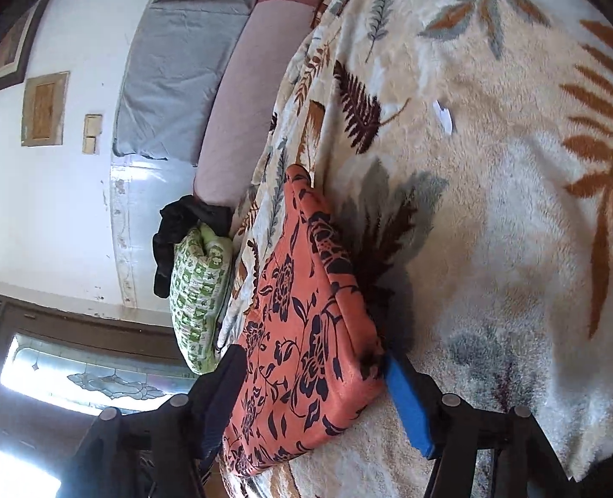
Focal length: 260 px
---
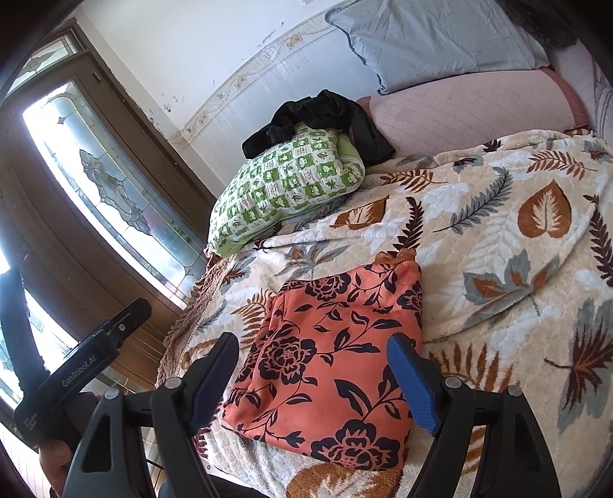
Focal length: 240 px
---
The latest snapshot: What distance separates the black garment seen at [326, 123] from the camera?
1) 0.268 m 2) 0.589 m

2

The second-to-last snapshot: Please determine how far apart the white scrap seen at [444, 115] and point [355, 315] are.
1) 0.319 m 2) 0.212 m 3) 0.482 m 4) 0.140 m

4

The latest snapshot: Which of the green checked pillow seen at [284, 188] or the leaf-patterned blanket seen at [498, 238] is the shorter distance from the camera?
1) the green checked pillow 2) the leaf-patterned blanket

2

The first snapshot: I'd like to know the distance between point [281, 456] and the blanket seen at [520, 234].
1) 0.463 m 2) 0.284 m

2

